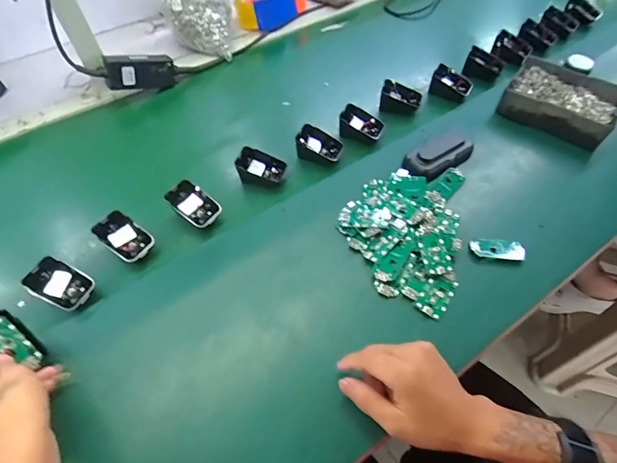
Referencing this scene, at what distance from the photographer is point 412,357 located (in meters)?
0.33

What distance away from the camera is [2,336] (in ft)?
1.22

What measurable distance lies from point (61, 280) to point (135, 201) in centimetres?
50.9

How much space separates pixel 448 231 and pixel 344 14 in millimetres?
590

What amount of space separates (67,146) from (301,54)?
567mm

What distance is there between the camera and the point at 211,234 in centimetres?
50.3

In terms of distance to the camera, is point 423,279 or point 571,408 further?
point 571,408

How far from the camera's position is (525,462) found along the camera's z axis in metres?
0.32

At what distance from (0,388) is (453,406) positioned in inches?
14.79

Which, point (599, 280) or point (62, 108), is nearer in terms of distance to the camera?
point (62, 108)

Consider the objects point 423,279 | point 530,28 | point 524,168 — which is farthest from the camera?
point 530,28

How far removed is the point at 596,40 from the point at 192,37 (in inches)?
31.99

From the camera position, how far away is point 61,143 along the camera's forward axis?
0.79 metres

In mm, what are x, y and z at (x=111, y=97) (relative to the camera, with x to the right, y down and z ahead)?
(-364, -249, 690)

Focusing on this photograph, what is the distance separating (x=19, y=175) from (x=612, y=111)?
43.30 inches

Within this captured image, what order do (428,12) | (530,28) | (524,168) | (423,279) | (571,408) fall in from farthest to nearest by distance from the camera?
(571,408)
(428,12)
(530,28)
(524,168)
(423,279)

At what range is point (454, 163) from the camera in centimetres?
53.7

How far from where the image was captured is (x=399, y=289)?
43.2cm

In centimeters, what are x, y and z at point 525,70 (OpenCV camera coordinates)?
(36.3, -27.0, 62.4)

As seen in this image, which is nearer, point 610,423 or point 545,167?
point 545,167

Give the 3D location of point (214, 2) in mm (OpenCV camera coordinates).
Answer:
(-189, -459, 746)

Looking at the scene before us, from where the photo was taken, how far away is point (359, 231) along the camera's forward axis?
470mm

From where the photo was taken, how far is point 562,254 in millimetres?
648
